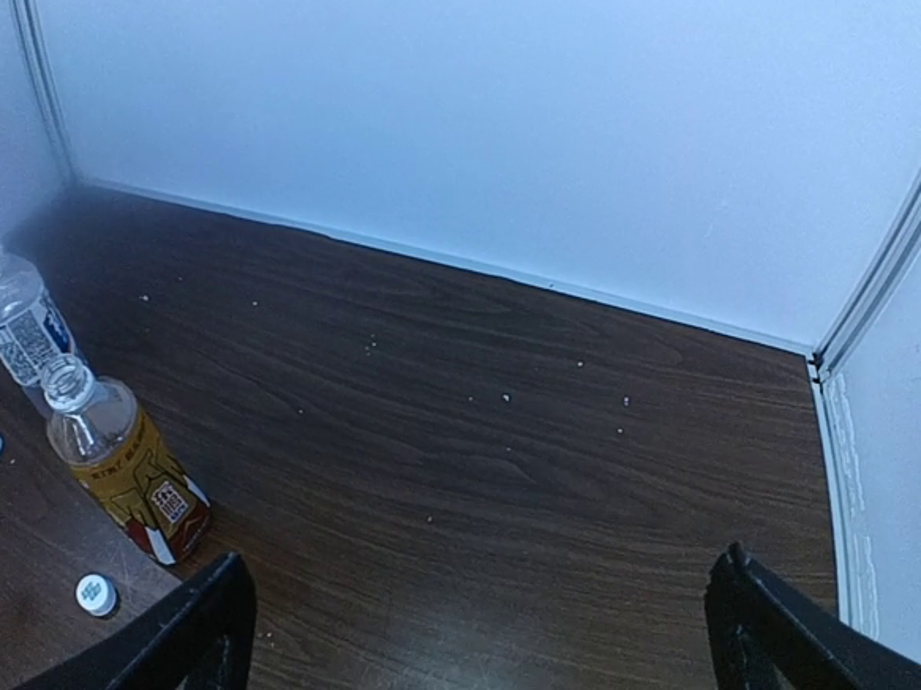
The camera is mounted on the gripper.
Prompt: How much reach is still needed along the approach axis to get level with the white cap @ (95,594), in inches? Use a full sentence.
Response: The axial distance from the jaws to the white cap @ (95,594) is 4.5 inches.

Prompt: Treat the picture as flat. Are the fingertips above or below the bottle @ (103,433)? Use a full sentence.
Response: In the picture, the fingertips are below the bottle @ (103,433).

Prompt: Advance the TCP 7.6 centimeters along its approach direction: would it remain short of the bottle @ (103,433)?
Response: Yes

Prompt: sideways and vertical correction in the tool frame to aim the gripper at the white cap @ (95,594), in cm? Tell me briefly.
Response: You'd move 27.8 centimeters to the left and 21.9 centimeters down.

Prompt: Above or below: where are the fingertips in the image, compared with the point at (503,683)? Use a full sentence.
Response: In the image, the fingertips are above the point at (503,683).

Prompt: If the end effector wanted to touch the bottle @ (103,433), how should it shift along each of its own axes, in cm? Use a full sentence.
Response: You'd move 20.8 centimeters to the left, 7.5 centimeters down and 13.2 centimeters forward.

